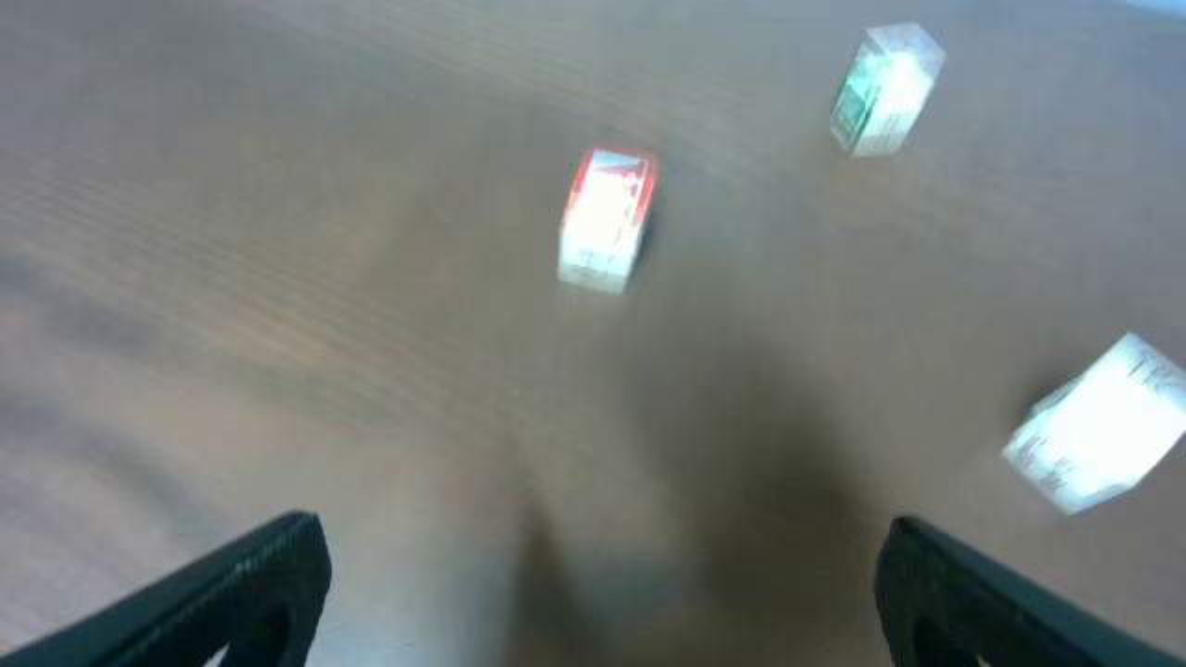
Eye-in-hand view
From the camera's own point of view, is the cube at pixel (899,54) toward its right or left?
right
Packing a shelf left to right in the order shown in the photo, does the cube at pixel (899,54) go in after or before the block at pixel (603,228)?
after
